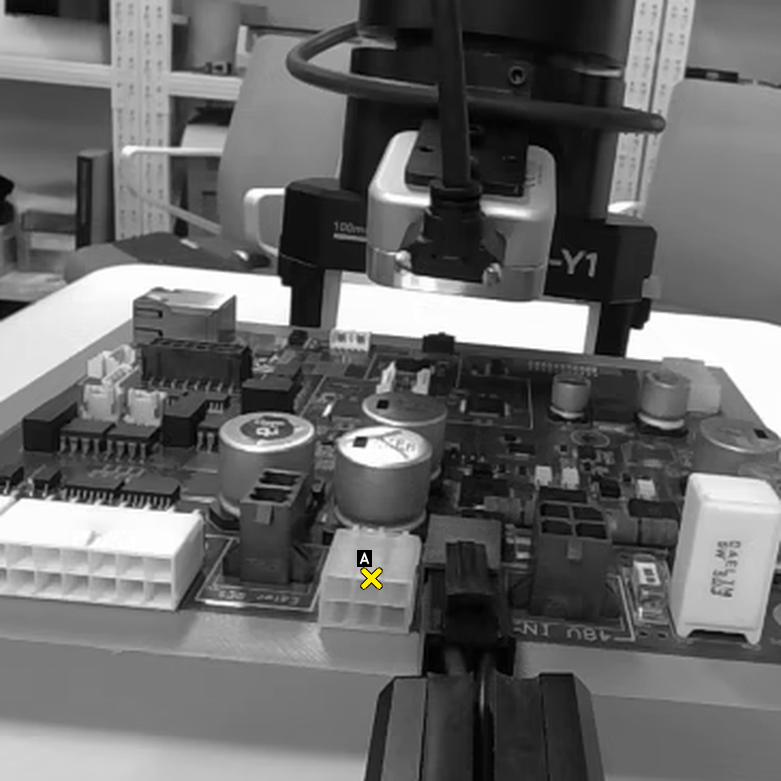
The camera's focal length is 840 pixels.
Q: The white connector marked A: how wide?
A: 0.6 in
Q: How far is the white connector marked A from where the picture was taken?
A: 5.2 in
